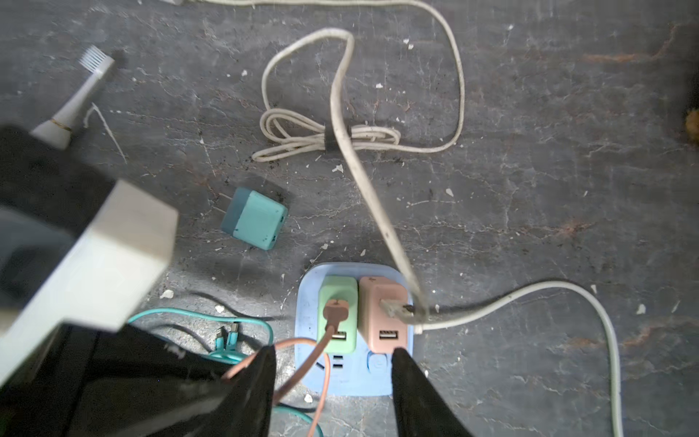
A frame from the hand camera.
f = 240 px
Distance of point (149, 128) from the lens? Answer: 244 mm
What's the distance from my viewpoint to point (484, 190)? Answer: 243 mm
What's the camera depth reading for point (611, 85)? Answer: 253 mm
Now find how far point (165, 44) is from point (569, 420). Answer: 521 mm
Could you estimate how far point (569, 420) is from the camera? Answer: 227 mm
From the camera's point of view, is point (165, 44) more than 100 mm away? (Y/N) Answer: Y
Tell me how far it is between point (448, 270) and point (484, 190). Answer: 83 mm
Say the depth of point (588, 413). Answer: 227 mm
